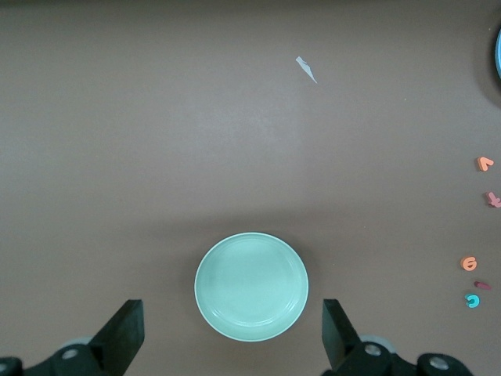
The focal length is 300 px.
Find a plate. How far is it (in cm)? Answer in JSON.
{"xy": [251, 280], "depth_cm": 54.2}
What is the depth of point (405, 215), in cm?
54.5
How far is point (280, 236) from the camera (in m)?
0.542
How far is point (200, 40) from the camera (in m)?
0.505
